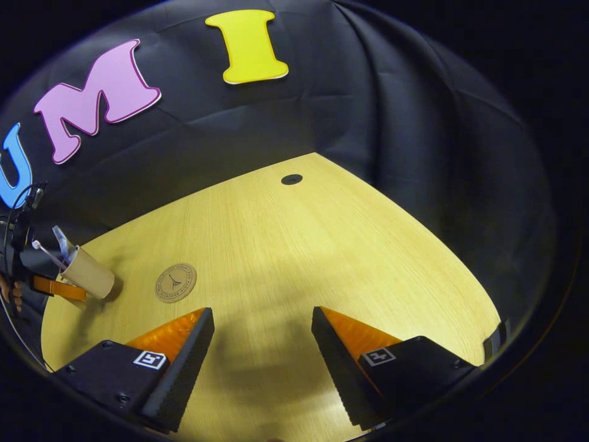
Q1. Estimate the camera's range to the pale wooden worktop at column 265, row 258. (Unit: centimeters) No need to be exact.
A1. Somewhere near 29 centimeters.

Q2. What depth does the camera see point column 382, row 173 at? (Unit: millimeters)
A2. The camera is 567 millimeters from point column 382, row 173.

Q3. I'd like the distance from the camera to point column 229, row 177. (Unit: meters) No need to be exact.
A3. Estimated at 0.55 meters.

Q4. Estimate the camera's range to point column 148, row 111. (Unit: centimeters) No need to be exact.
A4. Around 30 centimeters.

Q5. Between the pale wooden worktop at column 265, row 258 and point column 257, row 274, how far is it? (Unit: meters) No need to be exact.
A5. ~0.03 meters

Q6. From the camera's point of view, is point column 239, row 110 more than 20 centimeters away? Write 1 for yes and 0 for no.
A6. 1

